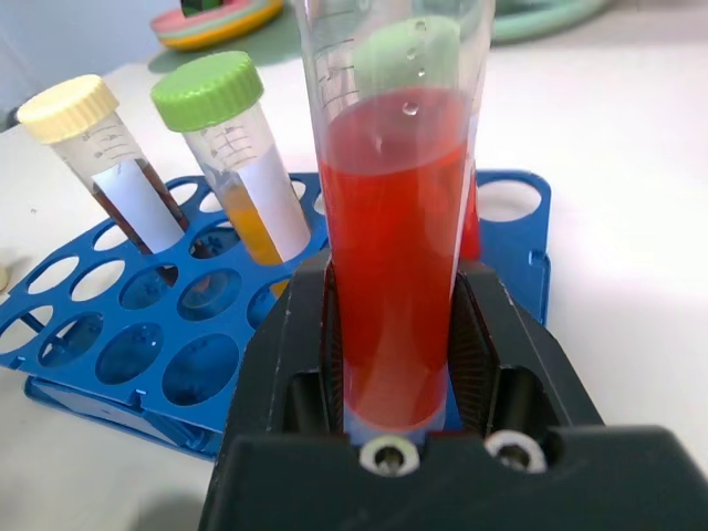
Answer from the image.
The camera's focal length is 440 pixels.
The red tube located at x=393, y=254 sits 0.074 metres from the camera.
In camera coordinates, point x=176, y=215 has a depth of 0.206 metres.
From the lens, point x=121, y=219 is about 0.192 metres away.
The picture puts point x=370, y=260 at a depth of 0.076 metres.
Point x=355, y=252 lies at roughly 0.077 metres from the camera.
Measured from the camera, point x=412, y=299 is 0.079 metres away.
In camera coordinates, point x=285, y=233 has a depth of 0.171 metres.
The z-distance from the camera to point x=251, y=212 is 0.162 metres.
